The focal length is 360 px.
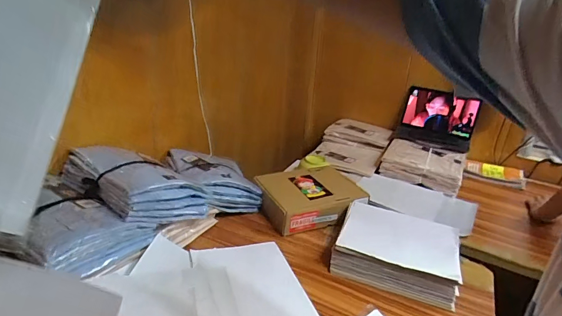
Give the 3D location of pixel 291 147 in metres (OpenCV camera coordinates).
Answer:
(0.056, -0.056, 1.967)

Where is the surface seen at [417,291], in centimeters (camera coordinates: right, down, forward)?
(27.9, 27.4, 73.5)

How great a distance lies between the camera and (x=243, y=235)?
0.89m

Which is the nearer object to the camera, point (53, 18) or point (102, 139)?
point (53, 18)

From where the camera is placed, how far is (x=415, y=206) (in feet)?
3.64

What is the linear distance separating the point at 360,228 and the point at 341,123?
0.76m

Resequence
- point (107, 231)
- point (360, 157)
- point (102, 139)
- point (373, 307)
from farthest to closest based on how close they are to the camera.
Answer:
point (360, 157) → point (102, 139) → point (373, 307) → point (107, 231)

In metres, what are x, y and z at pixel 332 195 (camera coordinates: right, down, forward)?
(0.138, 0.102, 0.961)

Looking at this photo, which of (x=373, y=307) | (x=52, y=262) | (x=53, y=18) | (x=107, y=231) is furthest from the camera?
(x=373, y=307)

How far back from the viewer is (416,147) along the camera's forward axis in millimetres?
1288

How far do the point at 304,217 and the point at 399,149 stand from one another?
1.748ft

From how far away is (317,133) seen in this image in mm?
1978

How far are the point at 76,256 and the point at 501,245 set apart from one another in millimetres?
974

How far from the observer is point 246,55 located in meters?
1.24

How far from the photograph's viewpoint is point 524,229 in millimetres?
999

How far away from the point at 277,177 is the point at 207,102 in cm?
65.4

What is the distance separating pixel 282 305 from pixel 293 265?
4.83 inches

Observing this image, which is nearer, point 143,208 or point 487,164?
point 143,208

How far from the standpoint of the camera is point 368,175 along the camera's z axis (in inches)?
48.45

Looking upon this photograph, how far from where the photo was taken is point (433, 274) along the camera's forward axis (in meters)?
0.71

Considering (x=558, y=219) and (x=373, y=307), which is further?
(x=558, y=219)

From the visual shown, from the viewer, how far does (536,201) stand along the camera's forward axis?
112.4 centimetres

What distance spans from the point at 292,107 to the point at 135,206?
41.70 inches
